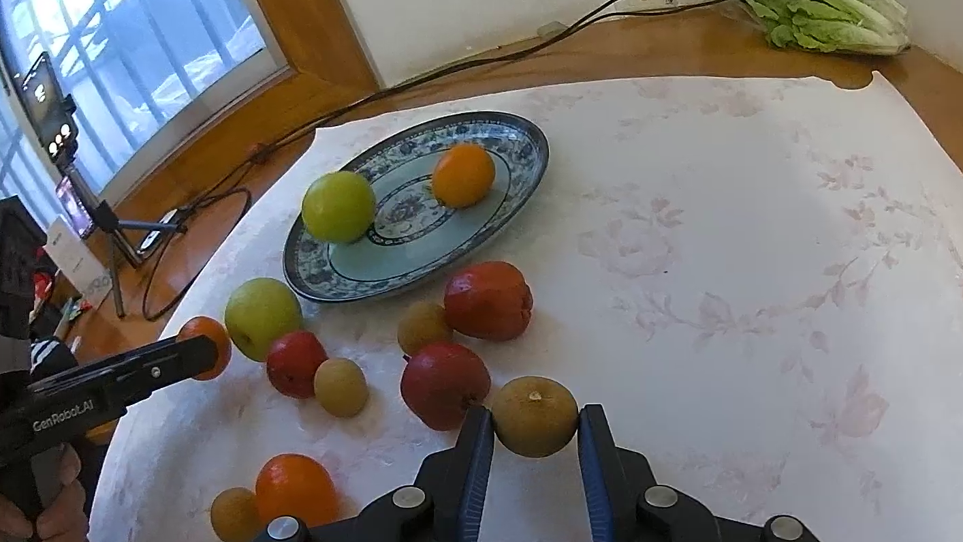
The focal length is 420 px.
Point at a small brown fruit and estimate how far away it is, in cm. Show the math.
Position in the image: (535, 416)
Opposite edges: (519, 377), (550, 455)
Apparent size = sqrt((550 - 519)**2 + (455 - 377)**2) = 84 px
Real size ~ 2.4 cm
Distance from the camera = focal length * real size / apparent size = 420 * 2.4 / 84 = 12.0 cm
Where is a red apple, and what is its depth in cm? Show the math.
Position in the image: (445, 384)
Opposite edges: (414, 414), (471, 350)
Apparent size = sqrt((471 - 414)**2 + (414 - 350)**2) = 86 px
Real size ~ 3.0 cm
Distance from the camera = focal length * real size / apparent size = 420 * 3.0 / 86 = 14.7 cm
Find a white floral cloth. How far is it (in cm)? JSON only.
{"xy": [776, 262], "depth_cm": 16.1}
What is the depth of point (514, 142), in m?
0.250
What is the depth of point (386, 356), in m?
0.181
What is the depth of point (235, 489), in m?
0.135
